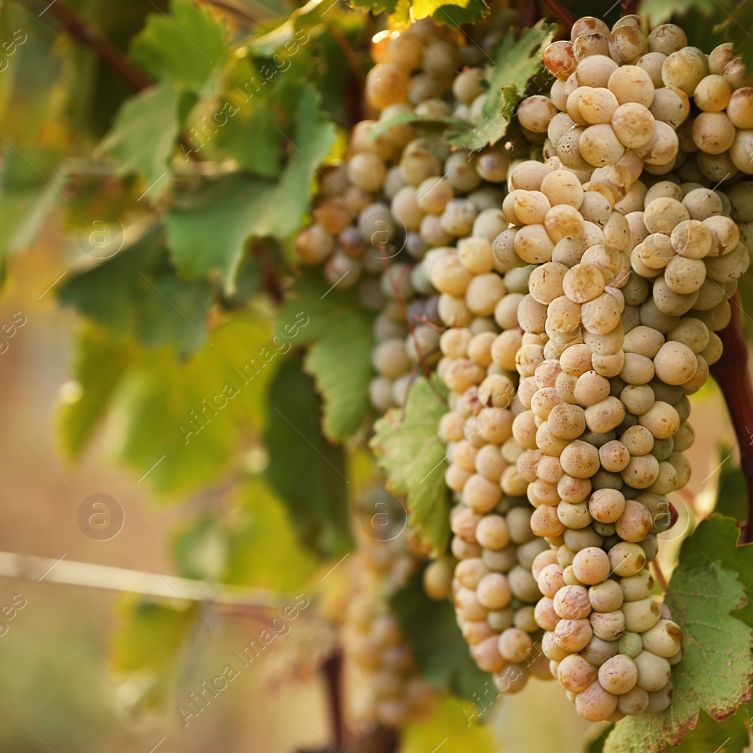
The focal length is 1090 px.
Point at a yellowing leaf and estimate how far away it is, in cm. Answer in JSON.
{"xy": [417, 462], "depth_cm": 43.9}
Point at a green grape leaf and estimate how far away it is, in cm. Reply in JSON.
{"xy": [249, 203], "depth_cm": 50.2}
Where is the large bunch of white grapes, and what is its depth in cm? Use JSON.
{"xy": [629, 327], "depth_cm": 36.6}
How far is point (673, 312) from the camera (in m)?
0.361
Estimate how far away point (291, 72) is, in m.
0.483
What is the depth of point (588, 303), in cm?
35.5
